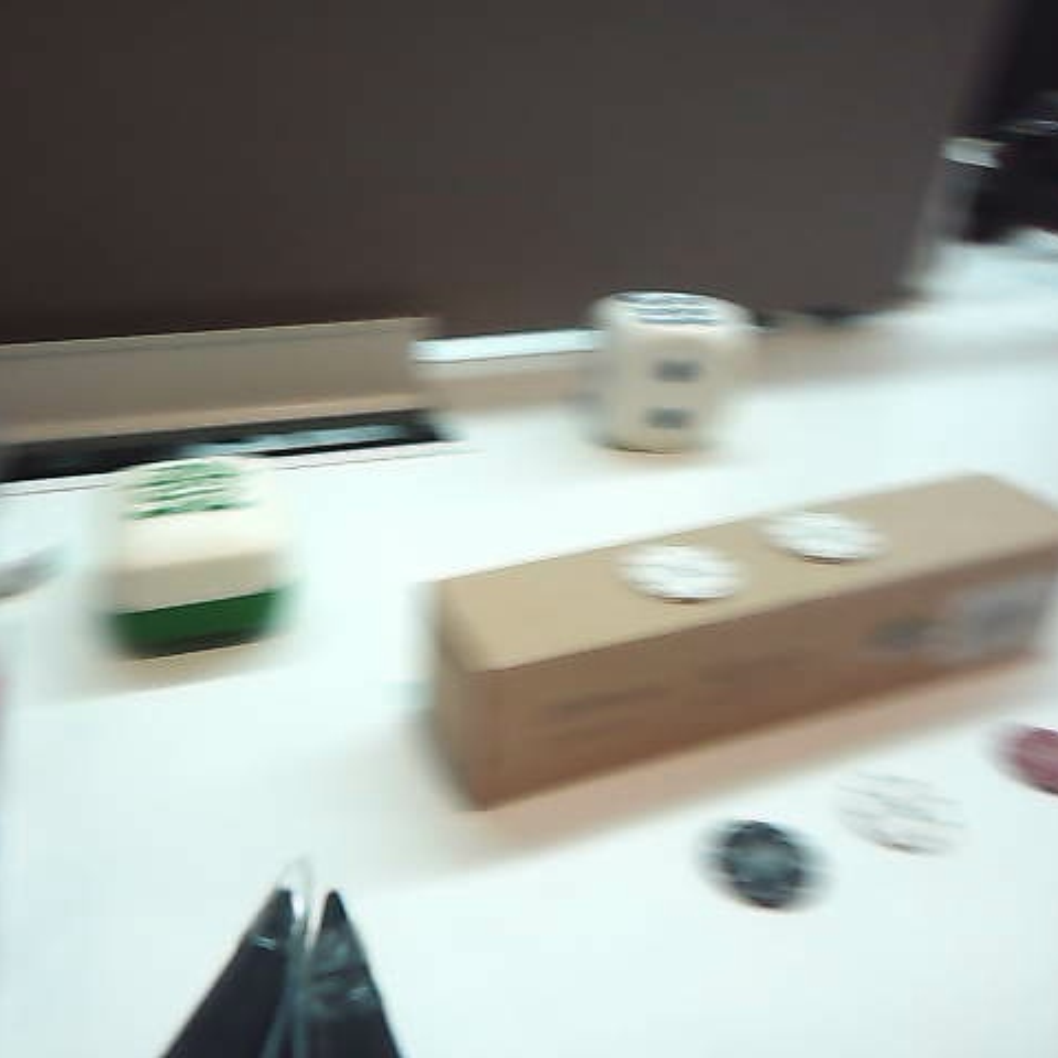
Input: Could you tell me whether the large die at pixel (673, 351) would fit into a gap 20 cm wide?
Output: Yes.
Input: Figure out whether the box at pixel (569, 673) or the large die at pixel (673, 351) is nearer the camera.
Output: box
